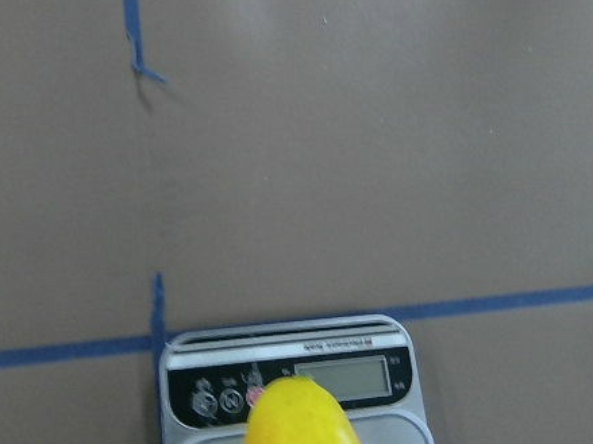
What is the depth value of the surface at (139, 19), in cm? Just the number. 42.9
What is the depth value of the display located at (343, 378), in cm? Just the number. 36.0
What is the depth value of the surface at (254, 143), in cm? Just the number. 41.6
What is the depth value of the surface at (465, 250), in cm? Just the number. 41.8
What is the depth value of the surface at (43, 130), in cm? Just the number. 39.6
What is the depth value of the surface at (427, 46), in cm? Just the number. 46.2
